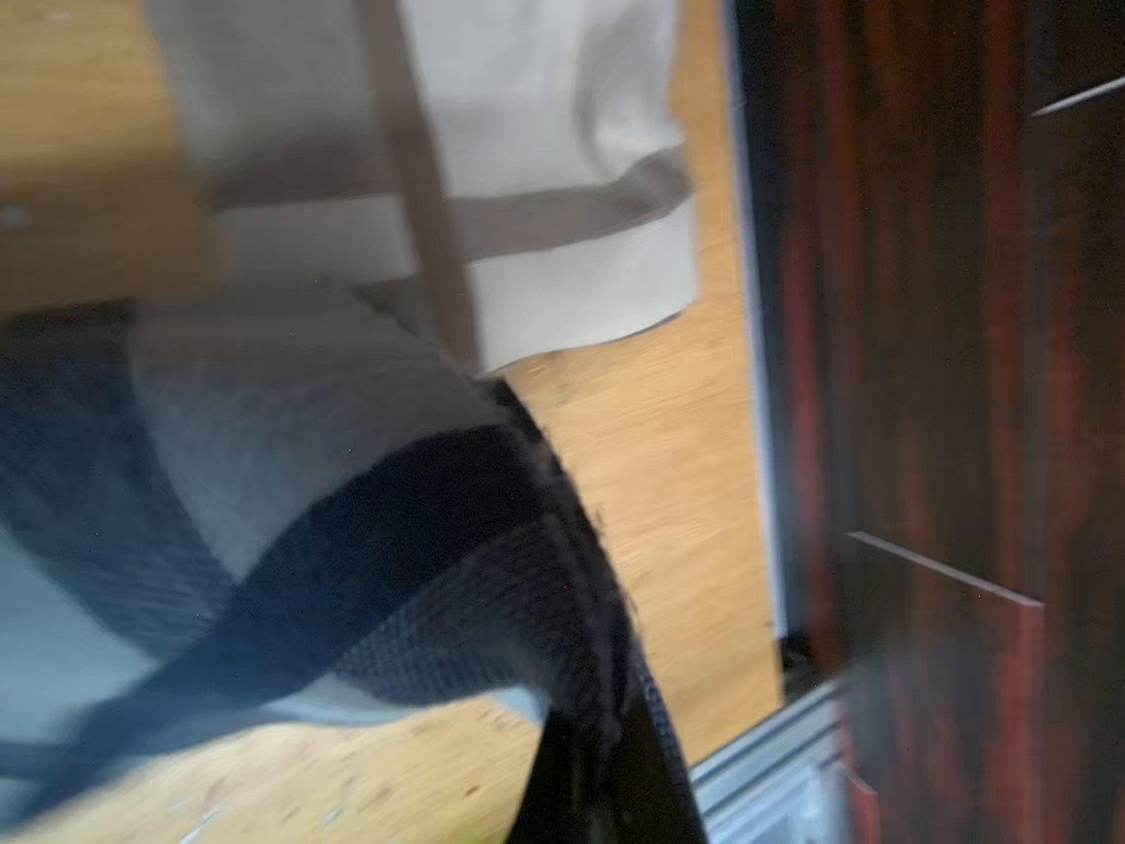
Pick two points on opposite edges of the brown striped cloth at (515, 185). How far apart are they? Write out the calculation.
Physical span ≈ 23.9 cm
Endpoints: (207, 185), (690, 185)
Apparent span = 690 − 207 = 483 px
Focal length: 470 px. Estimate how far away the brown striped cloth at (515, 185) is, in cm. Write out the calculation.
Depth = focal length × physical span ÷ apparent span = 470 × 23.9 ÷ 483 = 23.3 cm
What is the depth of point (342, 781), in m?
0.256
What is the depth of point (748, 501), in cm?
36.1
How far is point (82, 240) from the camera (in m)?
0.193
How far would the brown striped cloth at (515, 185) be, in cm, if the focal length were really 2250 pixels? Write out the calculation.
Depth = focal length × physical span ÷ apparent span = 2250 × 23.9 ÷ 483 = 111.3 cm
